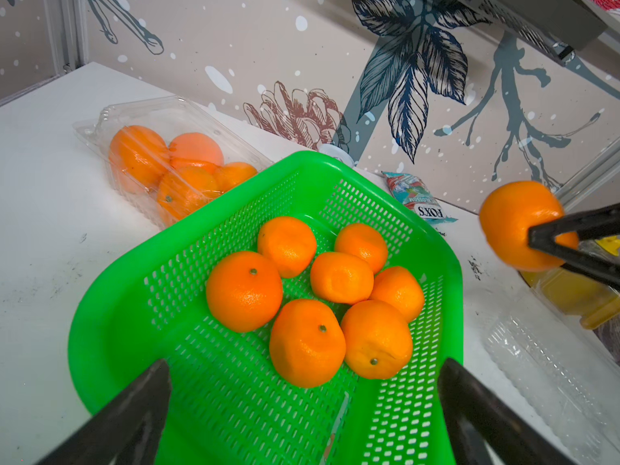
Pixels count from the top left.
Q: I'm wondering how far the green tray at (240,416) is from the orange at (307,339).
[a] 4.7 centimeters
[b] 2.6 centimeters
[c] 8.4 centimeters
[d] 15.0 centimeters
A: c
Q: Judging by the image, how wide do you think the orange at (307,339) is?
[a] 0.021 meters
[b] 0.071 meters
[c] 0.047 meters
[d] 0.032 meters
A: b
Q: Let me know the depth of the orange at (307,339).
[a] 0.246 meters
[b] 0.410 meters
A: a
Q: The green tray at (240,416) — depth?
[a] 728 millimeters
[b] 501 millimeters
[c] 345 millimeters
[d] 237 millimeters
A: d
